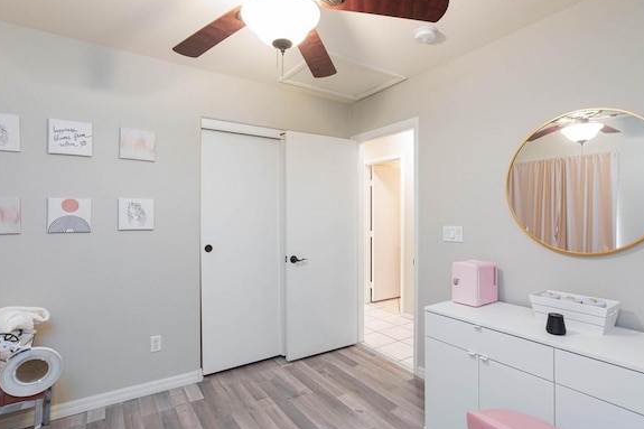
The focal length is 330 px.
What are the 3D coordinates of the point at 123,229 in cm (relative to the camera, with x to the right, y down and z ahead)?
(-143, 11, 244)

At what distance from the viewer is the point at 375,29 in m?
2.11

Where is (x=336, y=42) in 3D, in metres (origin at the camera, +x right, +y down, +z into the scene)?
(0.10, -1.15, 2.26)

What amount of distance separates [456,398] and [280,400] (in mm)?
1245

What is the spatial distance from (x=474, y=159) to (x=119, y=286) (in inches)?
107

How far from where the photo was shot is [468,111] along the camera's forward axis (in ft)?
7.95

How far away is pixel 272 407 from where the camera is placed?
7.67 ft

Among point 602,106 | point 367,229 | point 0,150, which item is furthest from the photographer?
point 367,229

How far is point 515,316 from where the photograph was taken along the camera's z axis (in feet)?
6.15

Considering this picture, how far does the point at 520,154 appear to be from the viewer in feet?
6.93

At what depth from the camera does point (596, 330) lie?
5.11ft

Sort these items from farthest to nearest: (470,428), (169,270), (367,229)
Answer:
(367,229)
(169,270)
(470,428)

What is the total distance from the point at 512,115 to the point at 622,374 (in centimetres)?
156

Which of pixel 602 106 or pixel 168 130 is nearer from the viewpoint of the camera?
pixel 602 106

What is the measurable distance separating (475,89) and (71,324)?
3229mm

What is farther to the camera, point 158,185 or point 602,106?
point 158,185

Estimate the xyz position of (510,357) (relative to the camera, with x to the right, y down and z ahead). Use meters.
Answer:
(0.95, 0.72, 1.64)

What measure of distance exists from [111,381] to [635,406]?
2.98 metres

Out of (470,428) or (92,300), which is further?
(92,300)

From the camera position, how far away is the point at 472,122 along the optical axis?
94.5 inches

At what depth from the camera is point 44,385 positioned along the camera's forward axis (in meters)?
1.73

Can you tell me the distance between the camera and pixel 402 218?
458 centimetres

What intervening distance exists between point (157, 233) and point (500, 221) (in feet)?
8.13
